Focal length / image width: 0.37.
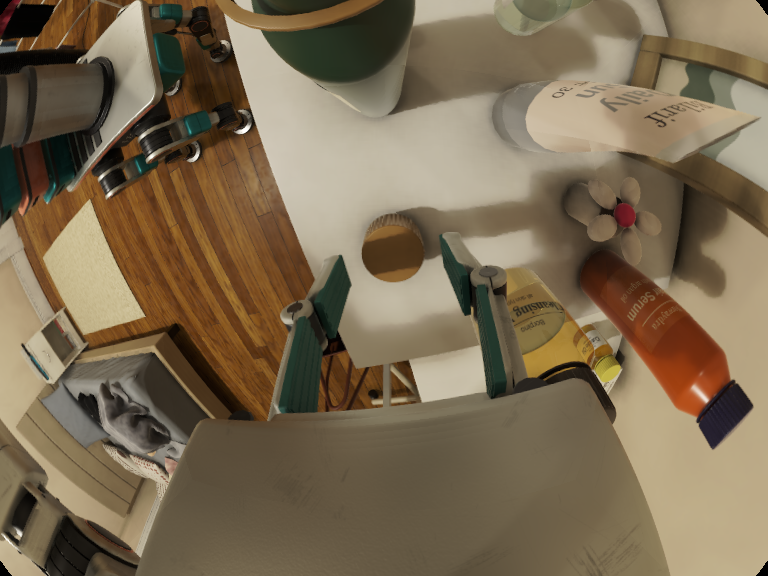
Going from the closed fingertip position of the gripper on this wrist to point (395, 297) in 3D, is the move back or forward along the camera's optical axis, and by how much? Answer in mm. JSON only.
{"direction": "forward", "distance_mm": 77}

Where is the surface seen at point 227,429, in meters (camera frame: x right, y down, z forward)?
(-0.037, 0.034, 0.055)

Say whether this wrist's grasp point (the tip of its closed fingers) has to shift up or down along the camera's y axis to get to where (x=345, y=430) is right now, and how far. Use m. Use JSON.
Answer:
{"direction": "down", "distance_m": 0.038}

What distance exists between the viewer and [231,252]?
110.5 centimetres

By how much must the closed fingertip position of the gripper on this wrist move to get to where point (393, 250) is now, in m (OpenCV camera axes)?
(0.001, -0.016, 0.022)

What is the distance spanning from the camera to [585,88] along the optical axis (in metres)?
0.078

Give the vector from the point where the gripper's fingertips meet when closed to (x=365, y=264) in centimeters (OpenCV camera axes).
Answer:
(-1.9, -0.7, 2.9)

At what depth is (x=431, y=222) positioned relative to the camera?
0.701 feet

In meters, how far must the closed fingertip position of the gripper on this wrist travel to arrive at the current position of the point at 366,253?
0.034

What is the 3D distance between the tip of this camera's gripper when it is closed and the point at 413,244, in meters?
0.032

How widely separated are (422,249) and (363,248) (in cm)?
4.1

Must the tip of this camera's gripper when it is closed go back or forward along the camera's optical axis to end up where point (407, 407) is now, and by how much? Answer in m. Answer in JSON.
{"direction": "back", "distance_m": 0.113}

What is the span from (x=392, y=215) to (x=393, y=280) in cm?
4.9

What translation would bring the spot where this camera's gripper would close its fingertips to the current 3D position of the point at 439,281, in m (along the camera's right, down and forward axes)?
(0.042, 0.004, 0.068)

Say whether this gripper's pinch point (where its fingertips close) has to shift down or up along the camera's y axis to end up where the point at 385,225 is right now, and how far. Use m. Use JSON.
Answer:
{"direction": "up", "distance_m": 0.033}

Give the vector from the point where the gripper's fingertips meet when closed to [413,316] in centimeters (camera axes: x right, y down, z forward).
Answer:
(2.1, 3.6, 8.7)

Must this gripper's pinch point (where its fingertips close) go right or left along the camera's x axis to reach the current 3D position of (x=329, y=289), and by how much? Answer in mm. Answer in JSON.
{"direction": "left", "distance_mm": 35}

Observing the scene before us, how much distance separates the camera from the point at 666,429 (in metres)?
0.229

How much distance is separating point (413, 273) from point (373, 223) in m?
0.048

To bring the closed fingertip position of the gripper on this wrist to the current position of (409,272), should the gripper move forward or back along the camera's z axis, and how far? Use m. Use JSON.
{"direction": "forward", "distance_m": 0.031}
